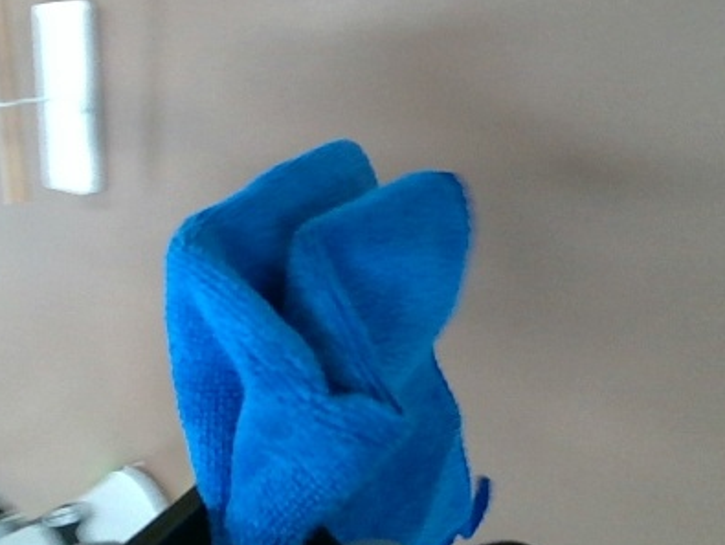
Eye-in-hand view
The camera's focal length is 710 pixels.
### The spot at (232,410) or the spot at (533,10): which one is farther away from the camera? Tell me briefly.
The spot at (533,10) lies farther out.

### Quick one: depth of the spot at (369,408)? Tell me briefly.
I'd estimate 135 millimeters.

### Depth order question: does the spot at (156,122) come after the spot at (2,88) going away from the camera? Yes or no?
No

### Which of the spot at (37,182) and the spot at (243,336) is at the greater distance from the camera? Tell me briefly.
Farther: the spot at (37,182)

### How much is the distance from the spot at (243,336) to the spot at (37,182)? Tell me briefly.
Roughly 914 millimeters in a straight line.

